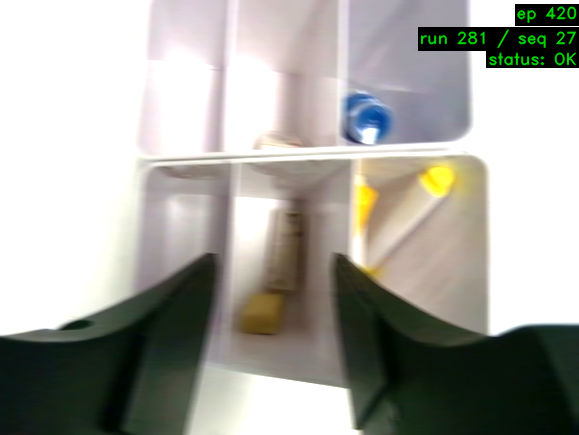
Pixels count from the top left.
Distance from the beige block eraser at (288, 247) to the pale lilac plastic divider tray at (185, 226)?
Estimated: 7.3cm.
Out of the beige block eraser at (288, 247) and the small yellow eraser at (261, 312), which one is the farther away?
the beige block eraser
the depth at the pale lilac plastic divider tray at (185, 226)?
The pale lilac plastic divider tray at (185, 226) sits about 24.6cm away.
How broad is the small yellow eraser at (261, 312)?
It's about 2.5cm across.
